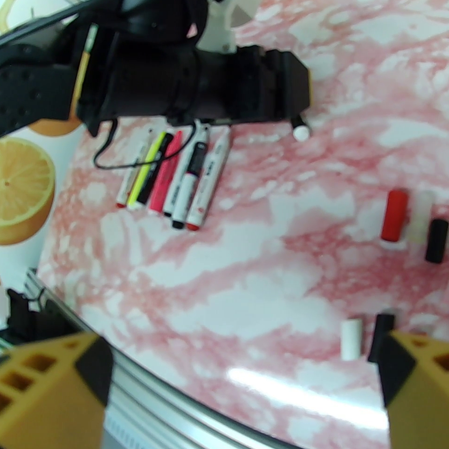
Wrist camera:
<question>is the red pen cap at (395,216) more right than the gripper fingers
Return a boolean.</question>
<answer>True</answer>
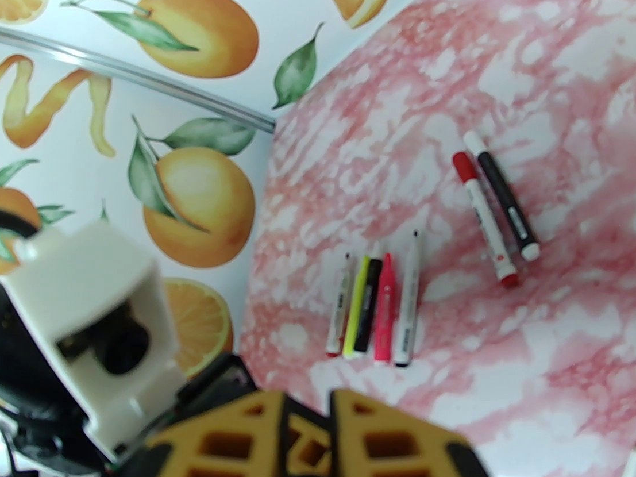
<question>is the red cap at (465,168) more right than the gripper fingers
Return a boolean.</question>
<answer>True</answer>
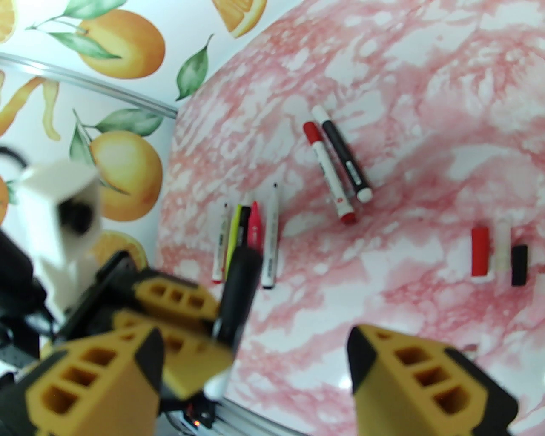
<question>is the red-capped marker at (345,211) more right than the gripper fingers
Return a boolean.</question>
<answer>True</answer>
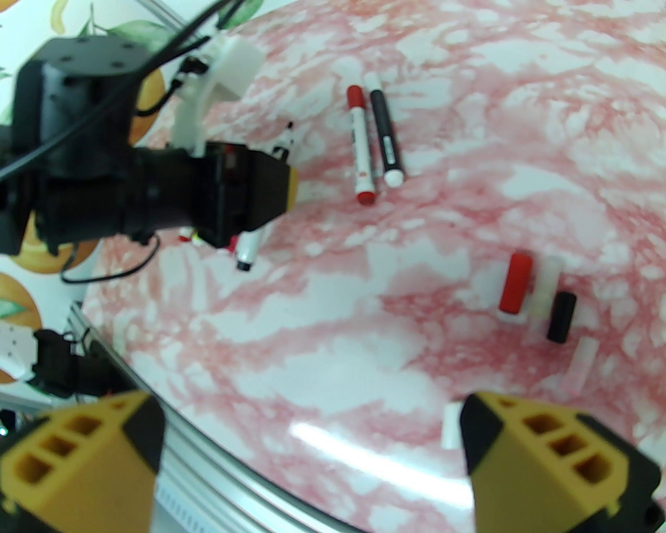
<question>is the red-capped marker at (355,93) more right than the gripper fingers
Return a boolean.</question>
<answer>True</answer>
